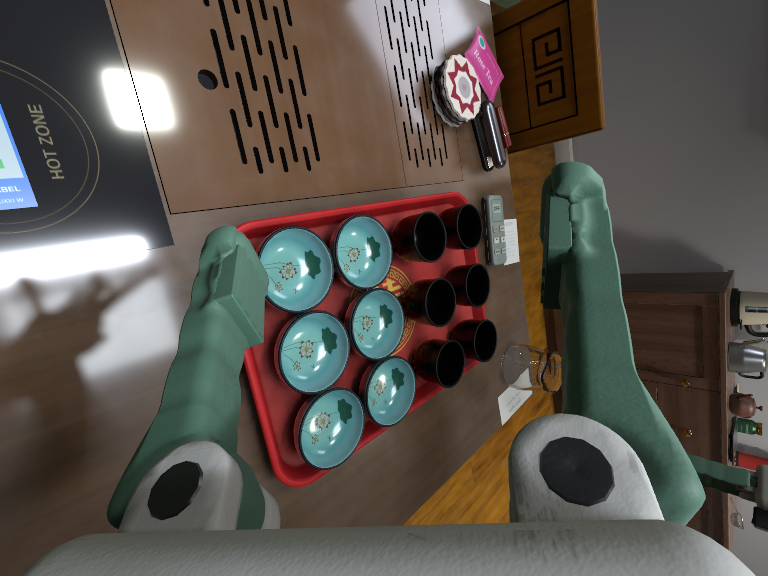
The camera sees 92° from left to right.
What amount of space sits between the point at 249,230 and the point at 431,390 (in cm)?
32.3

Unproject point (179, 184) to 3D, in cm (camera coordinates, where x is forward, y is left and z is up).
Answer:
(31.2, 17.2, 8.7)

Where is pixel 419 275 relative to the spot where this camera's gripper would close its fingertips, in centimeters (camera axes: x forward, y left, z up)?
(38.2, -4.7, -0.3)

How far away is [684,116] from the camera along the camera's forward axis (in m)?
1.84

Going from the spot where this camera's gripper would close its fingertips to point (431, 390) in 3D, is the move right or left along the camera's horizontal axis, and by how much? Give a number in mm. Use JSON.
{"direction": "right", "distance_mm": 63}

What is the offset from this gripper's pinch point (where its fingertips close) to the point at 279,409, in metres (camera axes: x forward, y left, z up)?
(0.239, 0.107, -0.143)

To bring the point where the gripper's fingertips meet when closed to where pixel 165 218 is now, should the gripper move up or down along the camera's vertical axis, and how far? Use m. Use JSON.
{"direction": "up", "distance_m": 0.036}

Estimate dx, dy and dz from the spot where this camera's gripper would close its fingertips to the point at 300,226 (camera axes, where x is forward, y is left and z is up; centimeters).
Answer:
(21.8, 8.1, 3.8)

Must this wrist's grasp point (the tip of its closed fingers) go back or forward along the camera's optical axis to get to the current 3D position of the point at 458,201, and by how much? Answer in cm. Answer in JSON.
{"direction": "forward", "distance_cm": 42.5}

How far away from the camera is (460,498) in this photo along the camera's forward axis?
1643mm

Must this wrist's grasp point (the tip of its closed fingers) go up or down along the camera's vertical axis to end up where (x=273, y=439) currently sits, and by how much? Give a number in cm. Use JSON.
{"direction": "down", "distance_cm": 16.4}

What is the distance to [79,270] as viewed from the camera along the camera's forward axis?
10.57 inches

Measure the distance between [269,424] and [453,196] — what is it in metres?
0.39

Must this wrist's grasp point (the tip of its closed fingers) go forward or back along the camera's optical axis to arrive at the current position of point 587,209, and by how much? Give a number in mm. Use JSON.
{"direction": "back", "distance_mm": 34}

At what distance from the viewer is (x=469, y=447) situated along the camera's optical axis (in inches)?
23.95

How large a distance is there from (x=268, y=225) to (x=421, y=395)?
11.88 inches

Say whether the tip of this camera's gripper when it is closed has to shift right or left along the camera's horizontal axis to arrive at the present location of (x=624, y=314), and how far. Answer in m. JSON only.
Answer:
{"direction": "right", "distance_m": 0.045}

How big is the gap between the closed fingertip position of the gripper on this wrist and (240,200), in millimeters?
261

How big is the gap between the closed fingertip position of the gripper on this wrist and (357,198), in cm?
32.3

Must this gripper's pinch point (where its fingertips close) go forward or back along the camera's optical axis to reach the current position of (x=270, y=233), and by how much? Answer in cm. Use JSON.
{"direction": "forward", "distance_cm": 22.9}
